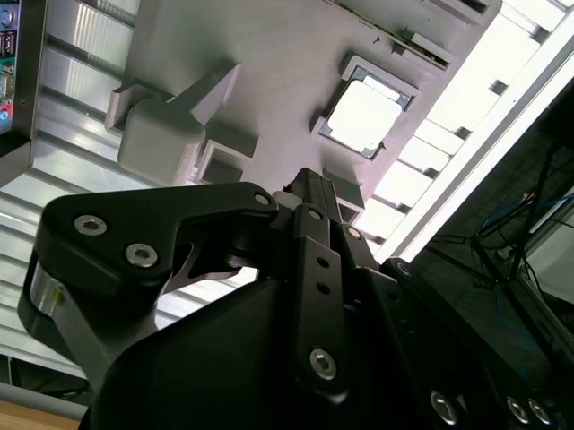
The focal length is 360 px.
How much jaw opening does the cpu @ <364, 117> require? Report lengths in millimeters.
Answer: 43 millimeters
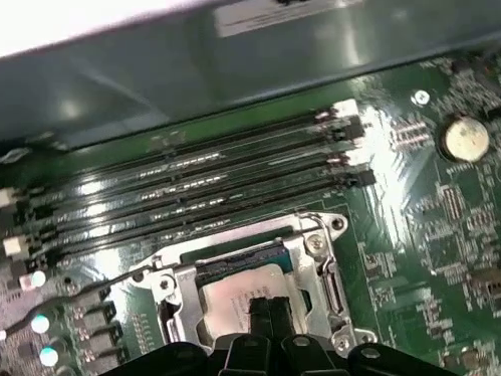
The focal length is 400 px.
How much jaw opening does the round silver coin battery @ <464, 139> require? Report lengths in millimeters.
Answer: 21 millimeters
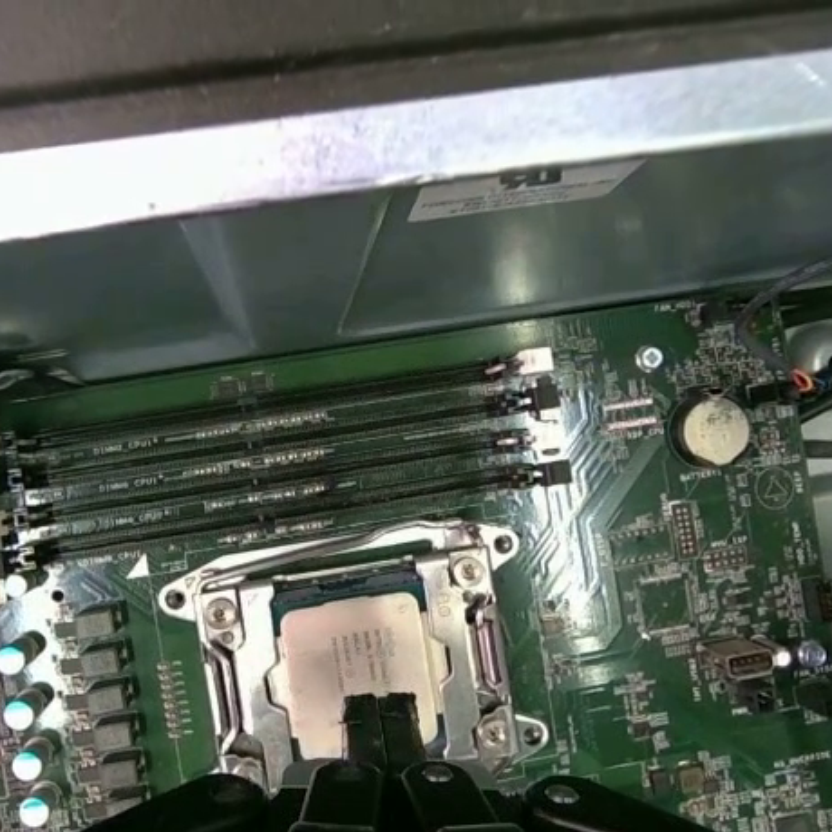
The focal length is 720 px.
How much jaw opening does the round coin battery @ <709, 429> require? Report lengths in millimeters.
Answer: 23 millimeters
